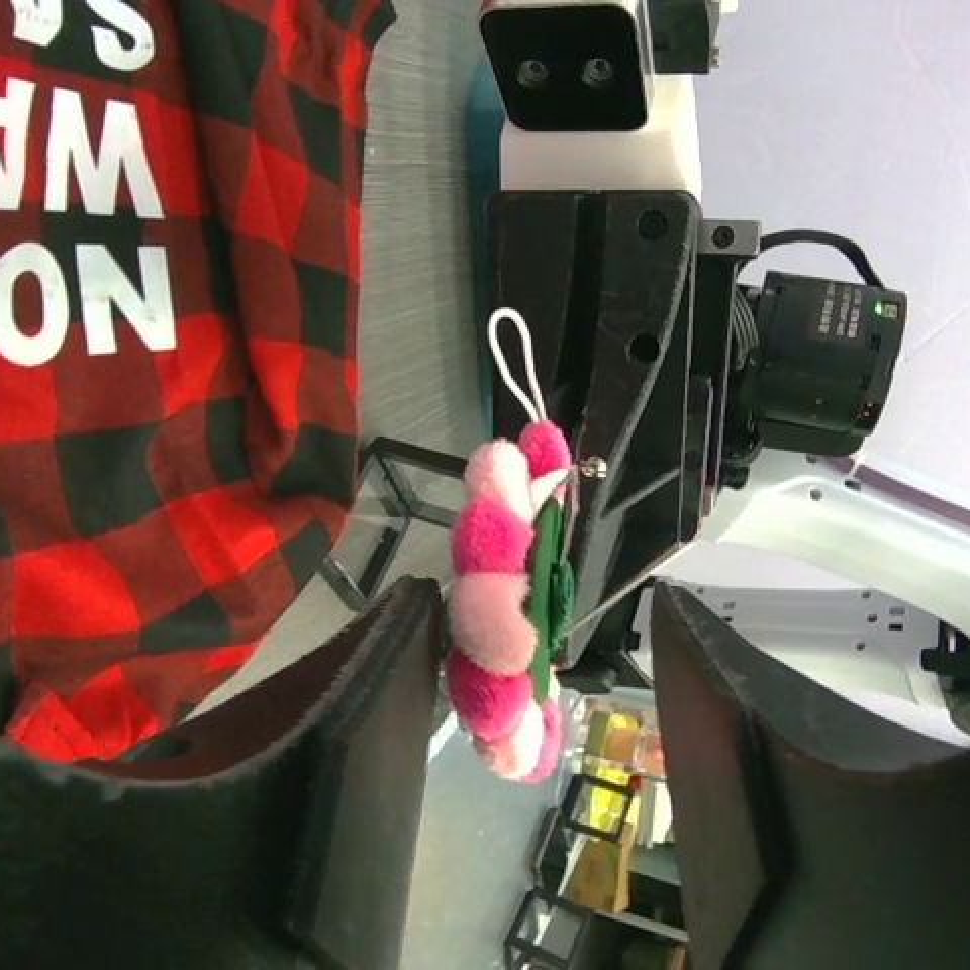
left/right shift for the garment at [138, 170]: left 14.3 cm
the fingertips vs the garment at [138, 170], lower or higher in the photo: lower
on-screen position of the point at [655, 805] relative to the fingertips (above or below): below
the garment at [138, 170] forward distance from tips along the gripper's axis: 18.1 cm
